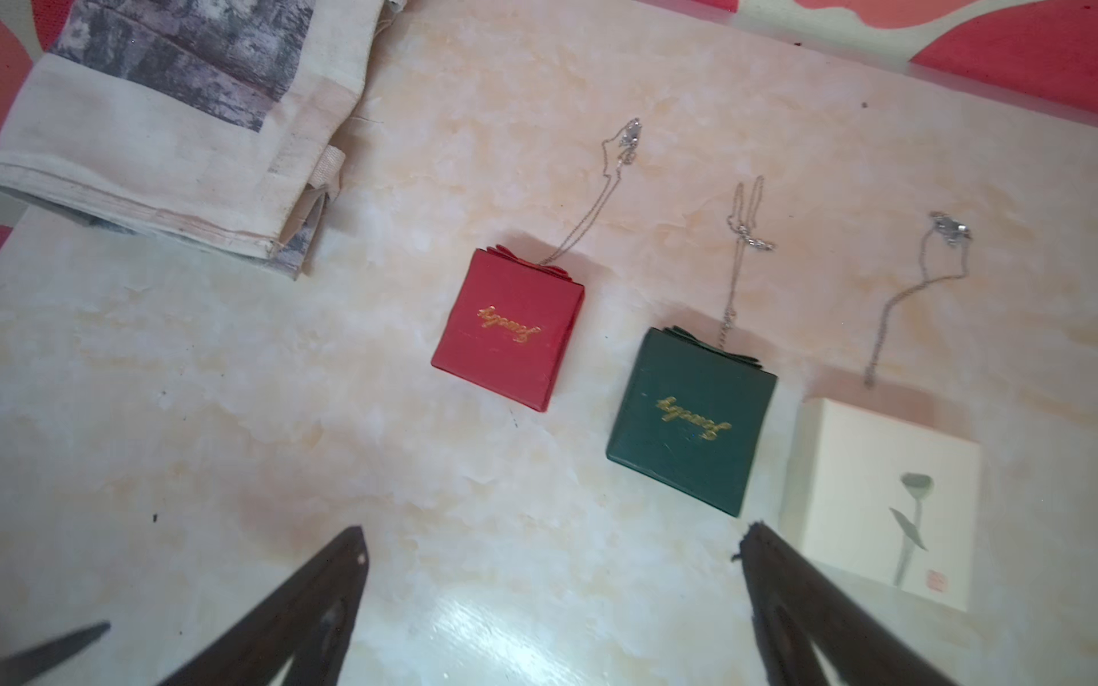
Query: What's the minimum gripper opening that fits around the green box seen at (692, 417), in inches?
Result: 3.3 inches.
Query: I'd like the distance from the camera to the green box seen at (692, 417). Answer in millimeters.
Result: 244 millimeters.
